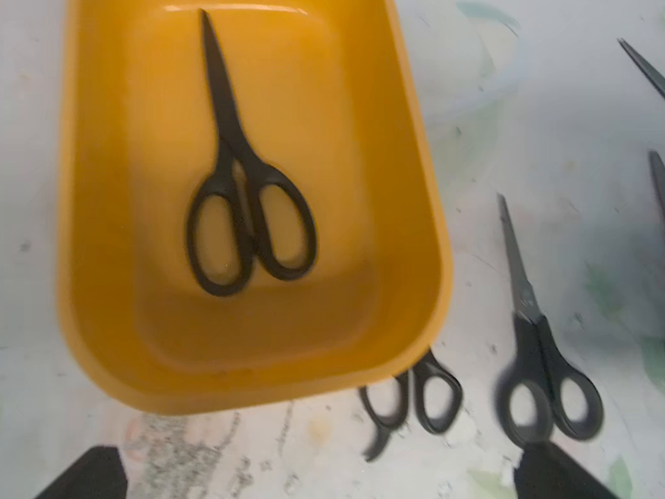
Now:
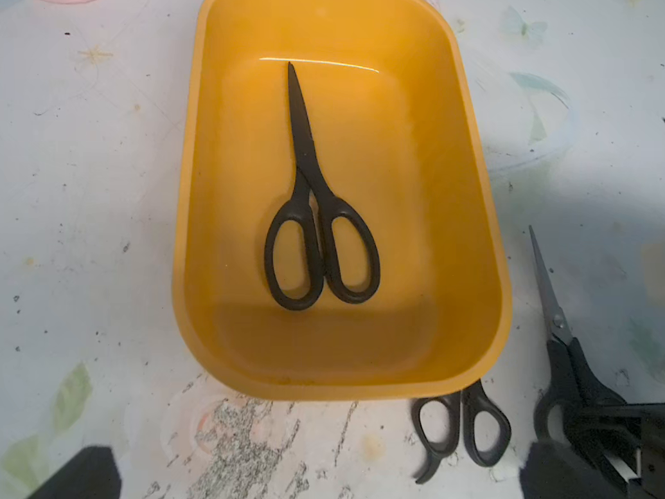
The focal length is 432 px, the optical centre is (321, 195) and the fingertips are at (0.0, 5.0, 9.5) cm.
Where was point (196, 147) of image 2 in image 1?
[82, 125]
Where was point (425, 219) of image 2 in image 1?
[363, 177]
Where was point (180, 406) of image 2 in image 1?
[103, 417]
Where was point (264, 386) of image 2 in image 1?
[182, 395]
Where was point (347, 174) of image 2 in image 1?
[276, 136]
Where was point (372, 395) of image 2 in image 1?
[312, 389]
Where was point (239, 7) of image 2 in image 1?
out of view
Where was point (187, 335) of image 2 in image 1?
[79, 355]
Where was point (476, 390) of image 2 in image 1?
[426, 358]
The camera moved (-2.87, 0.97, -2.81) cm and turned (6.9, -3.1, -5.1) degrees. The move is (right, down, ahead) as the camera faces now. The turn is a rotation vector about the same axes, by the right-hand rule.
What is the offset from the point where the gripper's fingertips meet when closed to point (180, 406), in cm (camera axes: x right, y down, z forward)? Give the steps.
Same point in image 1: (103, 417)
Lens distortion: small
Corrected for the turn = (103, 417) rotated by (-6.9, 3.1, 5.1) degrees = (96, 459)
Disparity in x = 96 - 180 = -84 px
Pixels from centre = 96 - 321 = -225 px
Depth = (focal length * move right - pixels from centre * move ahead) / disparity = (432 * (-2.87) - (-225) * (-2.81)) / (-84) = (-1239.84 - 632.25) / (-84) = -1872.09 / (-84) = 22.3 cm
Right of the camera: about -7.3 cm
Down from the camera: about 10.1 cm
Offset = (right, down, depth) - fingertips = (-7.3, 10.1, 22.3) - (0.0, 5.0, 9.5) = (-7.3, 5.1, 12.8) cm
Between the fingers? no
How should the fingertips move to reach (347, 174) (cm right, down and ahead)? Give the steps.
Same point in image 1: (276, 136)
Lens distortion: small
Corrected for the turn = (276, 136) rotated by (-6.9, 3.1, 5.1) degrees = (303, 186)
Disparity in x = 303 - 347 = -44 px
Pixels from centre = 303 - 321 = -18 px
Depth = (focal length * move right - pixels from centre * move ahead) / disparity = (432 * (-2.87) - (-18) * (-2.81)) / (-44) = (-1239.84 - 50.58) / (-44) = -1290.42 / (-44) = 29.3 cm
Right of the camera = (x - centre x) * depth / focal length = (347 - 321) * 29.3 / 432 = 1.8 cm
Down from the camera = (y - centre y) * depth / focal length = (174 - 195) * 29.3 / 432 = -1.4 cm
Offset = (right, down, depth) - fingertips = (1.8, -1.4, 29.3) - (0.0, 5.0, 9.5) = (1.8, -6.4, 19.8) cm
Between the fingers? no
